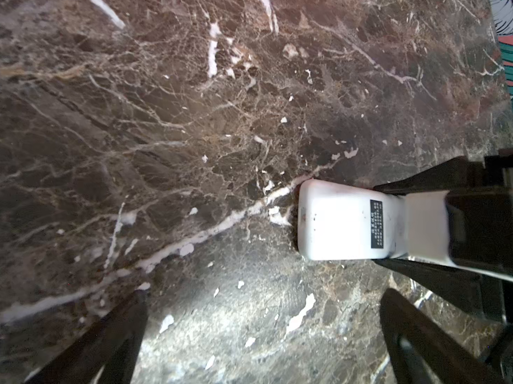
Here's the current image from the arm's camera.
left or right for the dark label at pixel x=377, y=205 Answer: Right
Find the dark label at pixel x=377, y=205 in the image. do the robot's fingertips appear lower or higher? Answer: Lower
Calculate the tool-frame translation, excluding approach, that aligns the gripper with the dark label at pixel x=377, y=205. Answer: 4.0 inches to the right; 1.2 inches down
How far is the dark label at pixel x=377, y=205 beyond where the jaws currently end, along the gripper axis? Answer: 4.0 inches
